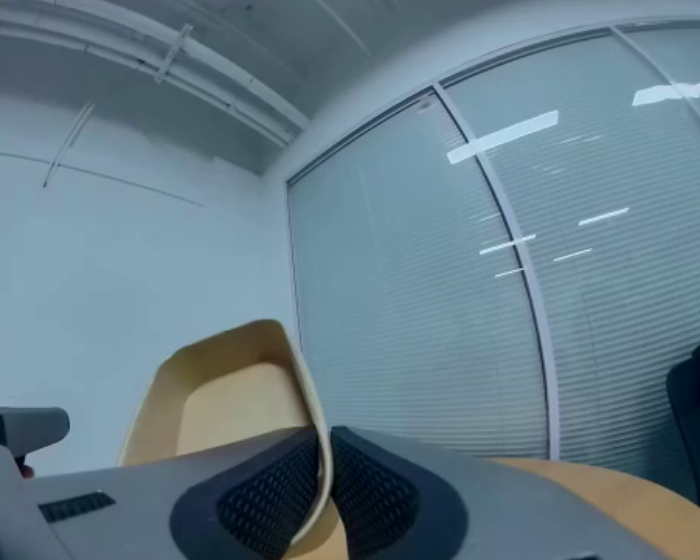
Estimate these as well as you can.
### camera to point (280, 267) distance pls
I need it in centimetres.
About 129.4 centimetres

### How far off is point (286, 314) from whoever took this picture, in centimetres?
About 119.7 centimetres

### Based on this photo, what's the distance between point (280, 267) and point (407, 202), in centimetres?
About 75.7 centimetres

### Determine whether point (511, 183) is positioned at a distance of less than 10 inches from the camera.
Nope

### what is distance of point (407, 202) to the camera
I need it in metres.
About 0.977 metres

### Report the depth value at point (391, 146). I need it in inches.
About 42.2 inches

